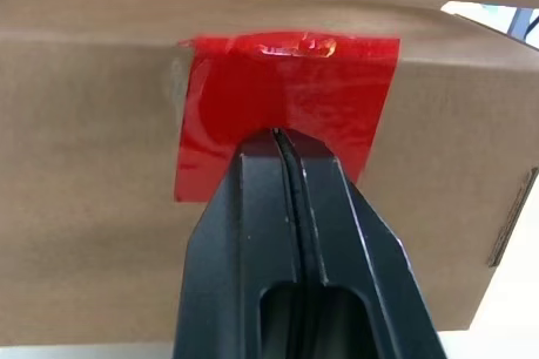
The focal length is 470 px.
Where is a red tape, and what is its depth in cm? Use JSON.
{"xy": [280, 86], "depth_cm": 9.8}
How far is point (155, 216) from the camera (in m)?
0.106
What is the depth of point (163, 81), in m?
0.095
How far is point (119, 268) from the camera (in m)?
0.112
